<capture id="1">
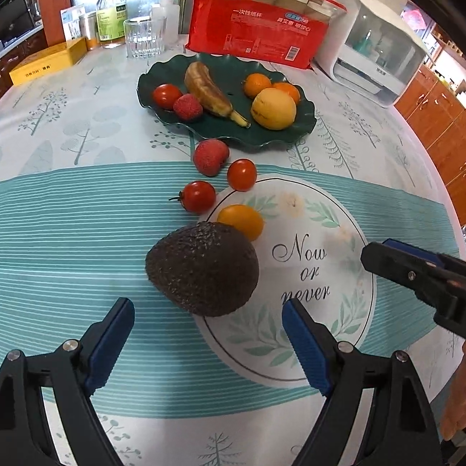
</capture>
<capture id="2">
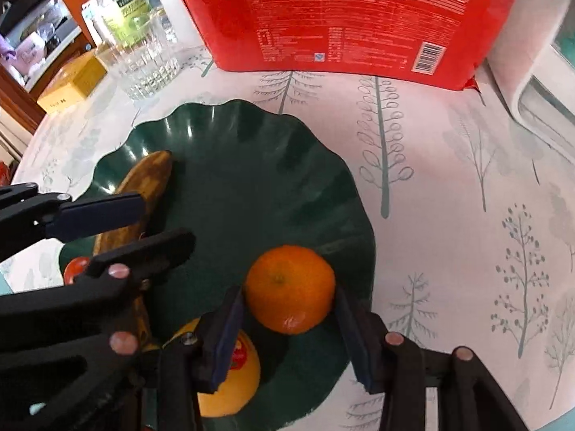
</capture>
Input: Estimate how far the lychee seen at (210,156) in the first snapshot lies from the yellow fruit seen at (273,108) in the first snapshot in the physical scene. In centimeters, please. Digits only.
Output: 10.3
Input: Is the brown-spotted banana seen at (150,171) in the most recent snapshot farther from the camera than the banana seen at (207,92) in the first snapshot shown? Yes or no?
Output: no
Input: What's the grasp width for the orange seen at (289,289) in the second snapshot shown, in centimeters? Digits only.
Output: 4.4
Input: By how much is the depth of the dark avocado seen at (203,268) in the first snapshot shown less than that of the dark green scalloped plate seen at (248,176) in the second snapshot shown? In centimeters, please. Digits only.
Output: 4.6
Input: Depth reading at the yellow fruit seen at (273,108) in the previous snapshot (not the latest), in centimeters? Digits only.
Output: 20.1
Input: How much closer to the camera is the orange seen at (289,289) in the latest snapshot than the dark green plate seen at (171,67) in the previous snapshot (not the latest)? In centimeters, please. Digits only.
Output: 14.8
